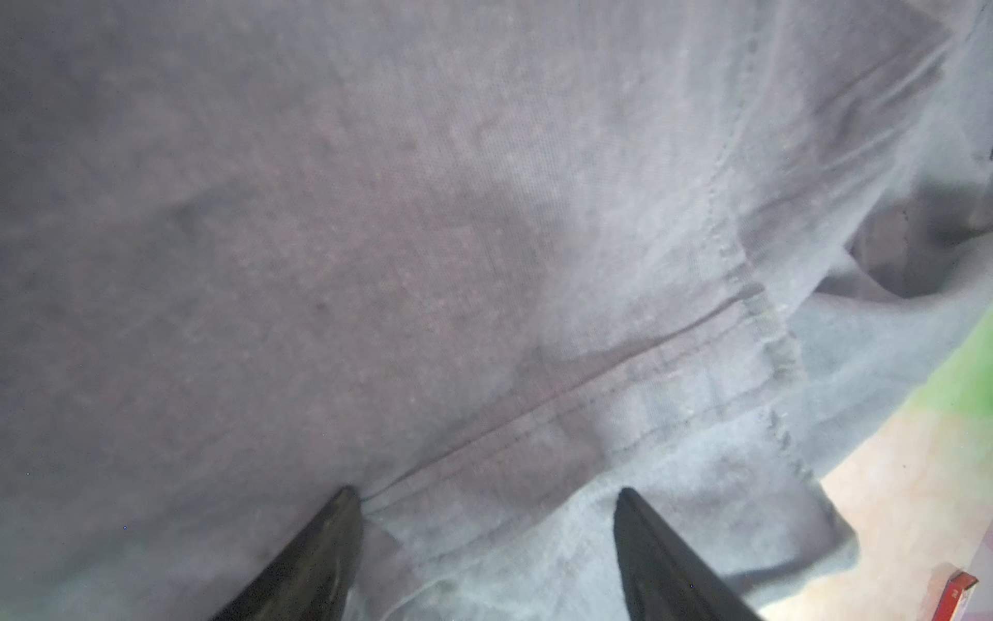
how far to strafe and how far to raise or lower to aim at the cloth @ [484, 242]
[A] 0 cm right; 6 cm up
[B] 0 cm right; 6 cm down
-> A
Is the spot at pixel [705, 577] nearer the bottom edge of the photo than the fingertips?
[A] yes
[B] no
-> A
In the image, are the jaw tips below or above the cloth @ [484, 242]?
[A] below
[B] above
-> A
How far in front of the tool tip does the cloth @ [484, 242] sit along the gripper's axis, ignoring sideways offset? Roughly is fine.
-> 3 cm
